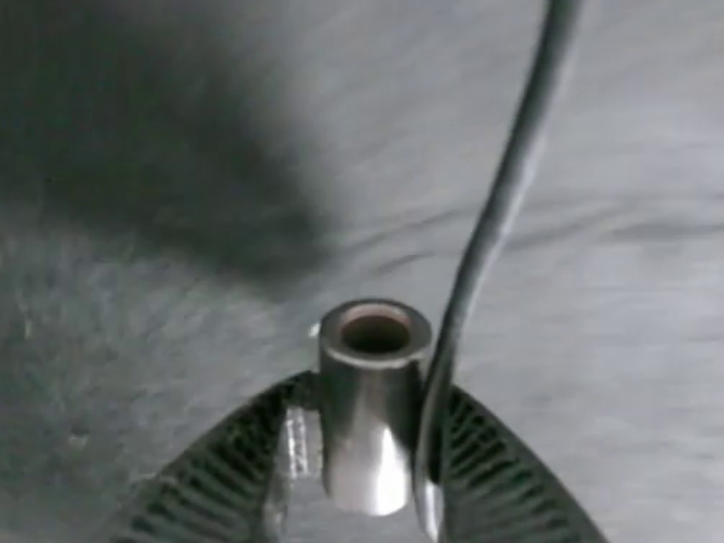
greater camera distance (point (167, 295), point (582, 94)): Point (167, 295)
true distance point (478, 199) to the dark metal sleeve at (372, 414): 49 mm
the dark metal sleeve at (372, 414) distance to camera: 109 mm
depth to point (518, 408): 162 mm
